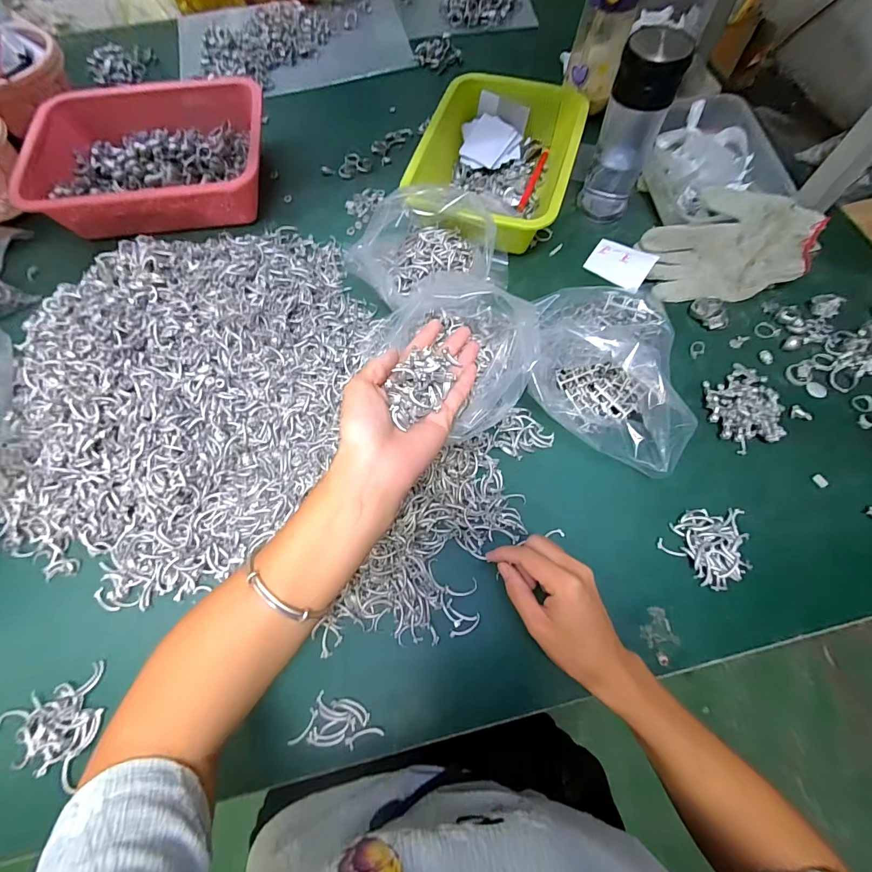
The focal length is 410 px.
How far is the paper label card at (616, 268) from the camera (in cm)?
52.7
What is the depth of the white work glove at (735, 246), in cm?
49.5
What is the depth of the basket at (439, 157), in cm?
55.4
